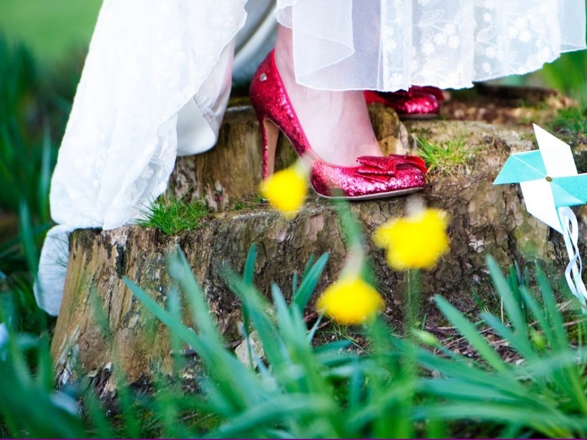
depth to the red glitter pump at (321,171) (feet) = 5
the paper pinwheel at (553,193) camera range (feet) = 4
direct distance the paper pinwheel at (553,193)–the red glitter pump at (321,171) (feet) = 1
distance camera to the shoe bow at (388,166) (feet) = 5
